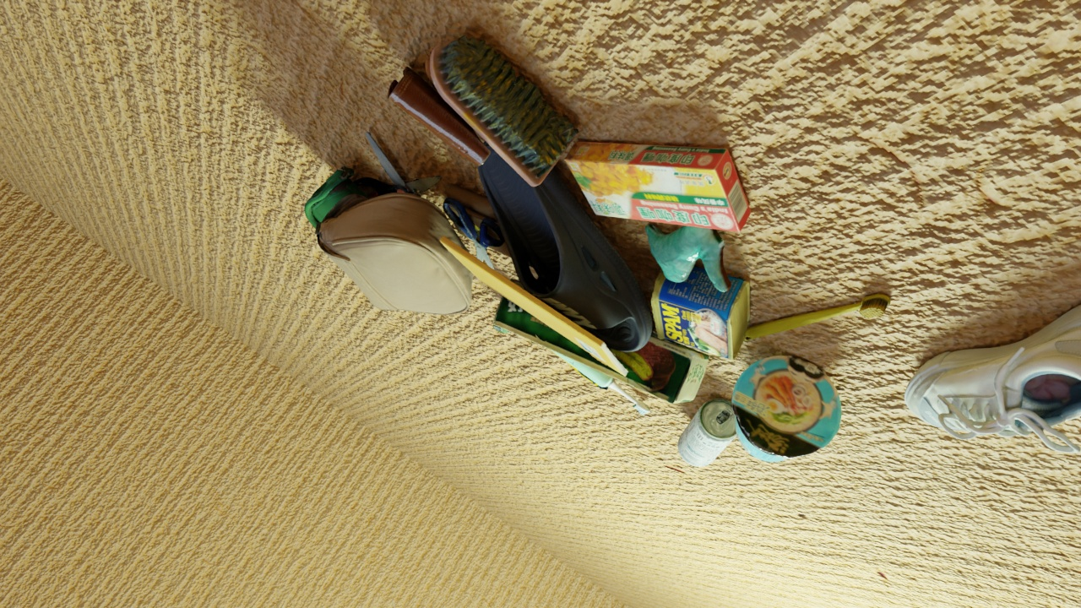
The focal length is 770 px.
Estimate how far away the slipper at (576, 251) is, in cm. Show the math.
Edge pixels: (490, 152), (634, 350)
Real size parallel to the image plane ≈ 25.0 cm
Apparent size = √((634 - 490)² + (350 - 152)²) = 245 px
Depth = focal length · real size / apparent size = 770 · 25.0 / 245 = 78.6 cm
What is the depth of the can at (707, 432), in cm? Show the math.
Edge pixels: (731, 405), (682, 459)
Real size parallel to the image plane ≈ 9.9 cm
Apparent size = √((731 - 682)² + (459 - 405)²) = 73 px
Depth = focal length · real size / apparent size = 770 · 9.9 / 73 = 104.4 cm
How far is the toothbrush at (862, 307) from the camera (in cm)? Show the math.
Edge pixels: (744, 338), (889, 301)
Real size parallel to the image plane ≈ 14.4 cm
Apparent size = √((889 - 744)² + (338 - 301)²) = 150 px
Depth = focal length · real size / apparent size = 770 · 14.4 / 150 = 73.9 cm
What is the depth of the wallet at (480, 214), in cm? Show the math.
Edge pixels: (439, 184), (513, 256)
Real size parallel to the image plane ≈ 12.2 cm
Apparent size = √((513 - 439)² + (256 - 184)²) = 103 px
Depth = focal length · real size / apparent size = 770 · 12.2 / 103 = 91.2 cm
